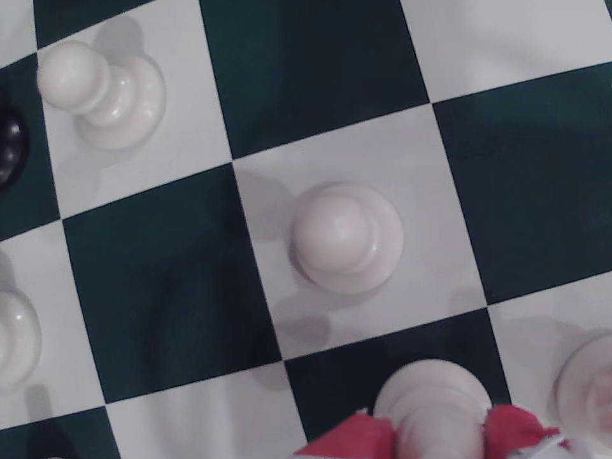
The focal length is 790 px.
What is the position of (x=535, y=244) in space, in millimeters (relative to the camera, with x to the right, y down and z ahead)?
(39, 2, 132)

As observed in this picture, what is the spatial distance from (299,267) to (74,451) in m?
0.060

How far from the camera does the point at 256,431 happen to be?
13.9cm

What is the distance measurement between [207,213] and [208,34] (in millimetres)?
34

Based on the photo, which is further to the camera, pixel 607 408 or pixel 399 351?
pixel 399 351

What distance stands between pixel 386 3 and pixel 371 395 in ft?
0.233

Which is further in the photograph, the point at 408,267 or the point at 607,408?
the point at 408,267

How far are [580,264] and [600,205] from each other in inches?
0.44

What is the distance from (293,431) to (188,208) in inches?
1.76

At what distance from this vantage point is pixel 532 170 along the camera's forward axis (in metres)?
0.133

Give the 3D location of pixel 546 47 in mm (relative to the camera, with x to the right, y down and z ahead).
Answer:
(42, -34, 134)

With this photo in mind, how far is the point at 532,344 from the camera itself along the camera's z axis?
5.18 inches

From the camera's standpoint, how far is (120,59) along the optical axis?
5.55 inches

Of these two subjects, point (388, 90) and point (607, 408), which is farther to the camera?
point (388, 90)

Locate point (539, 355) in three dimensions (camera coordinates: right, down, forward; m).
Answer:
(0.040, 0.022, 0.131)

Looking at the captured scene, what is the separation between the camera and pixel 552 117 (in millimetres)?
133

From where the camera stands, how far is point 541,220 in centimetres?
13.2

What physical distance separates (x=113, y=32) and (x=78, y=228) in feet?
0.129

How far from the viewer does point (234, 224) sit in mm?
141

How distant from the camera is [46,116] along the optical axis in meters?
0.149

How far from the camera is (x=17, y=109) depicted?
0.150m
